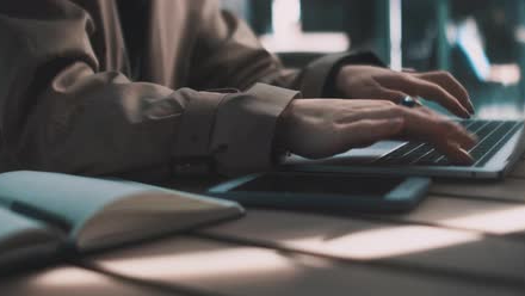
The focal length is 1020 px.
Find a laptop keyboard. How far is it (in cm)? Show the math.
Position in the image: (479, 152)
Opposite edges: (377, 162), (520, 125)
Size in pixels = √((520 − 377)² + (162 − 125)²) = 148 px
Actual size ≈ 14.9 cm
Depth = focal length × actual size / size in pixels = 1020 × 14.9 / 148 = 102.7 cm
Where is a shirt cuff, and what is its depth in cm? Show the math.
Position in the image: (248, 129)
Opposite edges: (223, 173), (272, 86)
Size in pixels = √((272 − 223)² + (173 − 86)²) = 100 px
Actual size ≈ 9.2 cm
Depth = focal length × actual size / size in pixels = 1020 × 9.2 / 100 = 93.8 cm
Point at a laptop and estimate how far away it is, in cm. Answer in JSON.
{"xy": [437, 165], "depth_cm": 92.5}
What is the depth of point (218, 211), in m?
0.788
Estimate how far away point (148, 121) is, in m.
0.960
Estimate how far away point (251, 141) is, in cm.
93.5
